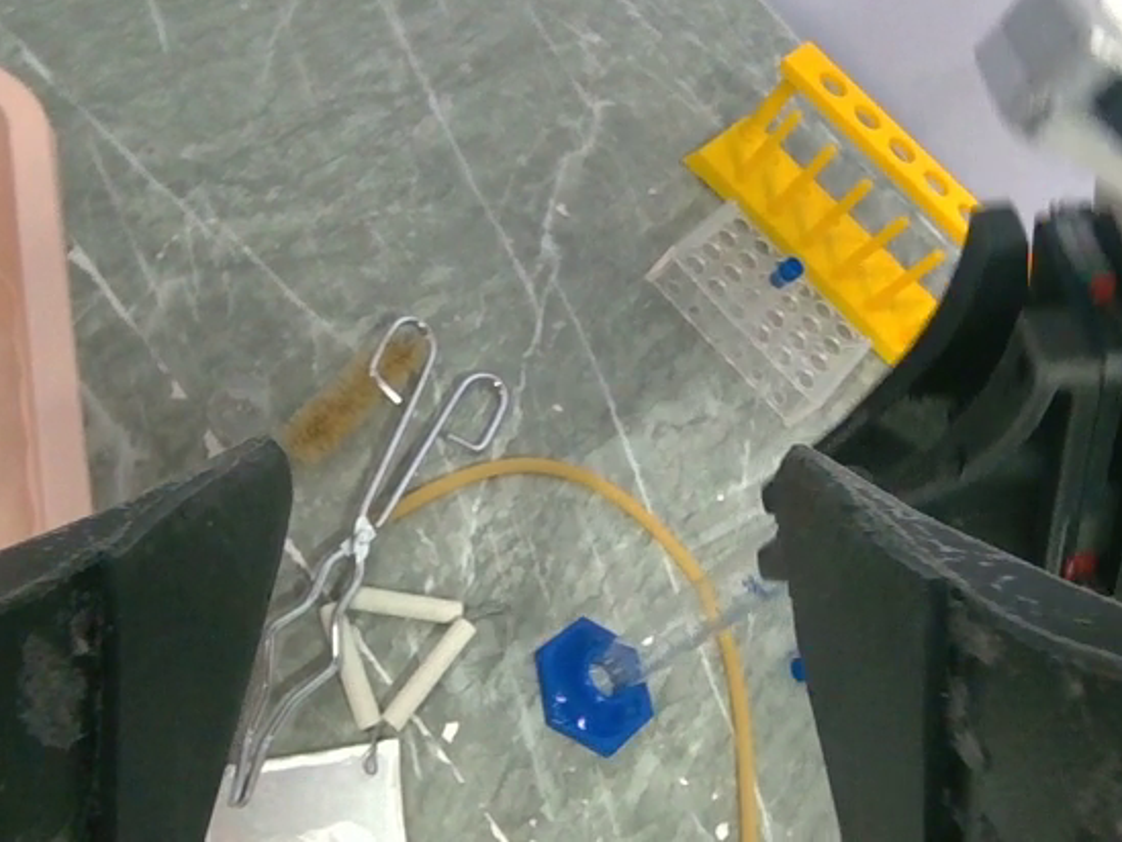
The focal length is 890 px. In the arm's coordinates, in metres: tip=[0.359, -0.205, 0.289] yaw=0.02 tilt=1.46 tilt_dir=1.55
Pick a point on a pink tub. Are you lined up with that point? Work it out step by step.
Pink tub: at (39, 270)
Going straight down, the gripper lands at: (301, 728)
Error right in the picture ≈ -0.115 m
Error up in the picture ≈ 0.098 m
Picture right, in the arm's axes = (cos(yaw), sin(yaw)) = (cos(0.02), sin(0.02)) = (1.000, 0.020)
Picture up, in the arm's axes = (-sin(yaw), cos(yaw)) = (-0.020, 1.000)
Move = error right · picture right + error up · picture up = -0.115 · (1.000, 0.020) + 0.098 · (-0.020, 1.000) = (-0.117, 0.096) m
Target = tip + move = (0.359, -0.205) + (-0.117, 0.096) = (0.242, -0.109) m
Distance to move = √((-0.117)² + 0.096²) = 0.151 m
Lined up (within 0.02 m)? 0.151 ≥ 0.02, so no
